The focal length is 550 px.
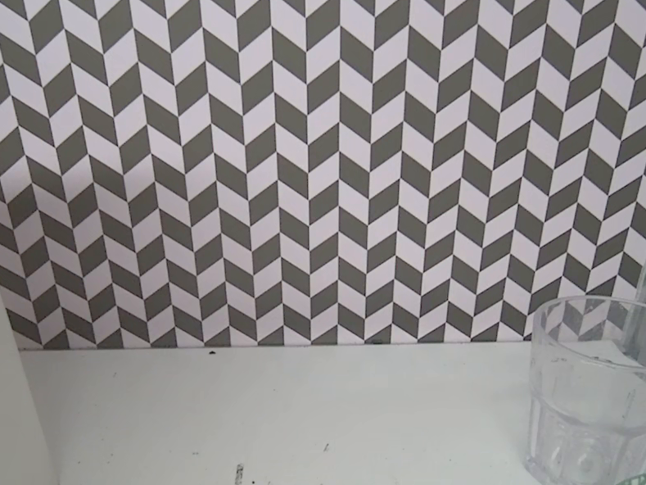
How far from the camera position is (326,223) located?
18.39 inches

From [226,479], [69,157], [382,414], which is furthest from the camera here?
[69,157]

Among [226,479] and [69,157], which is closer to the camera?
[226,479]

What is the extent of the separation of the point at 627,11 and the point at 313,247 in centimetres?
27.0

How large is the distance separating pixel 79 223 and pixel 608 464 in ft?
1.338

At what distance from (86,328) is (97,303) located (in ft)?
0.081

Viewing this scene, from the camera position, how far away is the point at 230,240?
46.4 centimetres

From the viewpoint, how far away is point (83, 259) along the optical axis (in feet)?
1.501

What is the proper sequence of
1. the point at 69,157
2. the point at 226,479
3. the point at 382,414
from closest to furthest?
the point at 226,479, the point at 382,414, the point at 69,157

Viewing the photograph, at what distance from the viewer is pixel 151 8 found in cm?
41.8

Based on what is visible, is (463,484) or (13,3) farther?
(13,3)

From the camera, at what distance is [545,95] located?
45.7cm

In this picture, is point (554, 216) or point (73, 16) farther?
point (554, 216)

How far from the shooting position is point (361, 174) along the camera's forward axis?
18.11 inches

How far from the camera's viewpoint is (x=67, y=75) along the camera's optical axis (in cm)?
42.2

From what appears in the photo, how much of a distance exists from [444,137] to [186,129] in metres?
0.199

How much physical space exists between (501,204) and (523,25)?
0.119 m

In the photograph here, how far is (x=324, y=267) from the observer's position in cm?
47.6

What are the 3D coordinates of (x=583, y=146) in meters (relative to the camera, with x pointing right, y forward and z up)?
(0.201, 0.469, 0.063)

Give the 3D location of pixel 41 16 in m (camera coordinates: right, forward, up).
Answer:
(-0.201, 0.411, 0.144)

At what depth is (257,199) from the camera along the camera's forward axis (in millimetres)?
458

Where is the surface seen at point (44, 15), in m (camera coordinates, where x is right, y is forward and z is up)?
(-0.199, 0.411, 0.145)

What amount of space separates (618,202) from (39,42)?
1.515 ft
